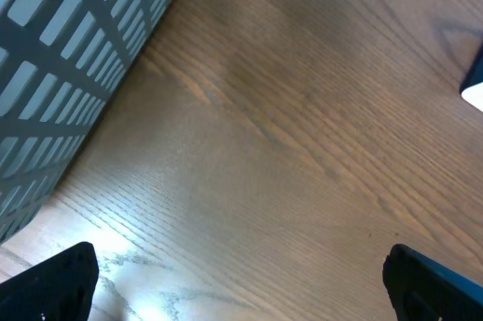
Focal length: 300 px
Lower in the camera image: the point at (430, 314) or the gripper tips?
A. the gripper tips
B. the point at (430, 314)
B
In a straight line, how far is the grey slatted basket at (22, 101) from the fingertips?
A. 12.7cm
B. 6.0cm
A
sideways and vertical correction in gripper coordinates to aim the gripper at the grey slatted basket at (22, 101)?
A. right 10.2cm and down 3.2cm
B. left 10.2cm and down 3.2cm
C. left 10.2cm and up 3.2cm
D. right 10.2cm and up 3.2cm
C
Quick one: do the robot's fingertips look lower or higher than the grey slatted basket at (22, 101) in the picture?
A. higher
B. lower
B
